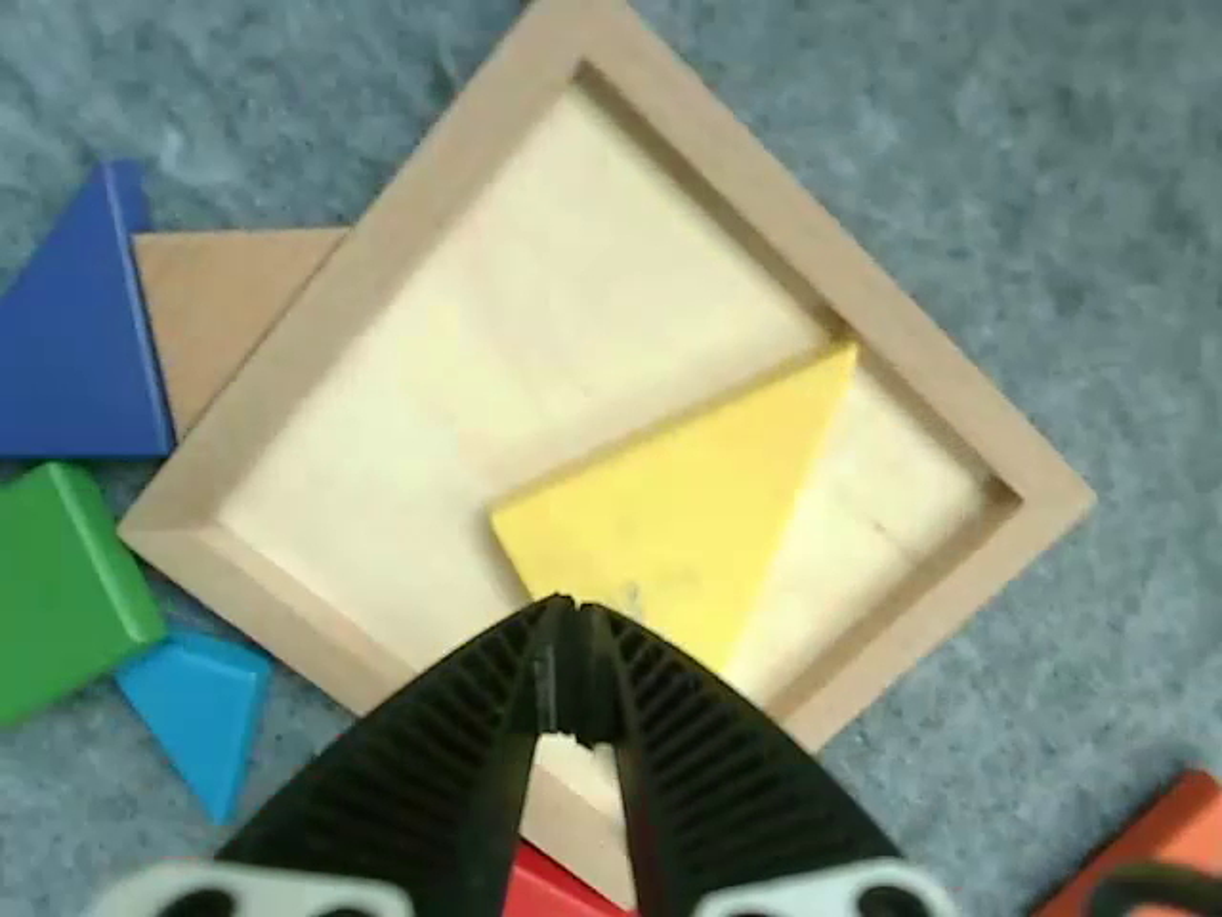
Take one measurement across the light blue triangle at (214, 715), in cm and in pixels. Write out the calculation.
Actual size ≈ 2.4 cm
Endpoints: (165, 751), (269, 677)
Size in the image = √((269 - 165)² + (751 - 677)²) = 128 px
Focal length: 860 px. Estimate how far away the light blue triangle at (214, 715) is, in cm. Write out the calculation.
Distance from the camera = focal length × actual size / size in the image = 860 × 2.4 / 128 = 16.1 cm
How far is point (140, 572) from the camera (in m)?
0.160
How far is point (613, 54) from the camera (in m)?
0.130
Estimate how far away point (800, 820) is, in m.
0.085
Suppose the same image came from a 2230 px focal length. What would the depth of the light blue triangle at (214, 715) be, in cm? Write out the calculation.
Distance from the camera = focal length × actual size / size in the image = 2230 × 2.4 / 128 = 41.8 cm
